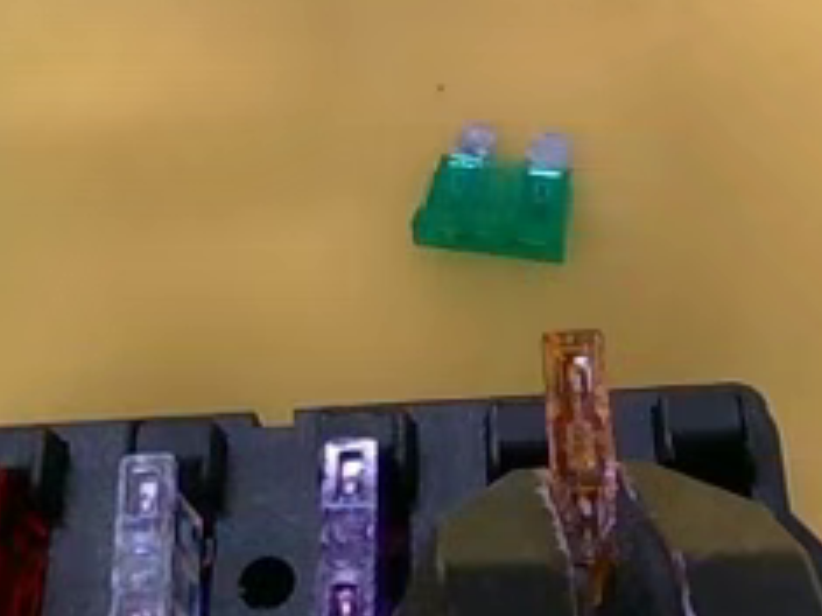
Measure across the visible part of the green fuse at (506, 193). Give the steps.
Physical size: about 1.6 cm
Opposite edges: (431, 186), (567, 199)
Apparent size = sqrt((567 - 431)^2 + (199 - 186)^2) = 137 px
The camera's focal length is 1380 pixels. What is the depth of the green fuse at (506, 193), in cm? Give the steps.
Distance = focal length * physical size / apparent size = 1380 * 1.6 / 137 = 16.1 cm
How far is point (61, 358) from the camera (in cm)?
15.7
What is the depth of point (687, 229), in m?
0.159
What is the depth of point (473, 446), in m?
0.125
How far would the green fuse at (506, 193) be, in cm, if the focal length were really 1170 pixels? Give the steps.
Distance = focal length * physical size / apparent size = 1170 * 1.6 / 137 = 13.7 cm
